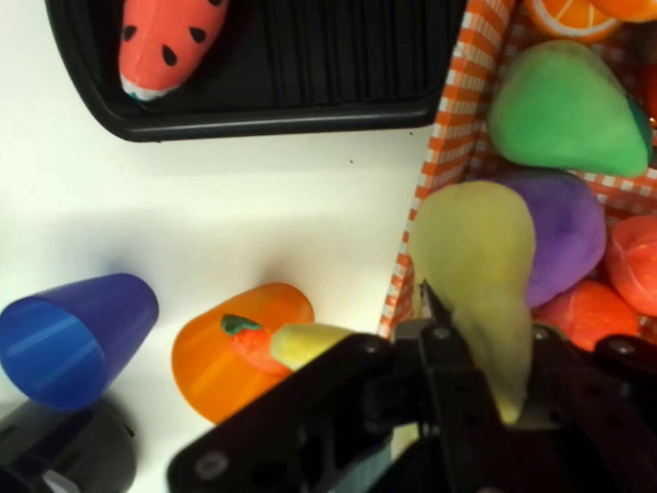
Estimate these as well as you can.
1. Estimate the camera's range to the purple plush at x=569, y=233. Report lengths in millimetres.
Close to 231 millimetres.
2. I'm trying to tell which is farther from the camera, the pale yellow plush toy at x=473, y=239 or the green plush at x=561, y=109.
The green plush is the more distant one.
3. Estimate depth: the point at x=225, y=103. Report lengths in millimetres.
Depth: 330 millimetres.
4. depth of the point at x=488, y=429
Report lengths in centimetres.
Roughly 8.4 centimetres from the viewpoint.
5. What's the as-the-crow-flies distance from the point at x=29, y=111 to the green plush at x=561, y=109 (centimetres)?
Somewhere around 35.1 centimetres.
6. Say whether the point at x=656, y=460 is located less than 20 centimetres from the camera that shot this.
yes
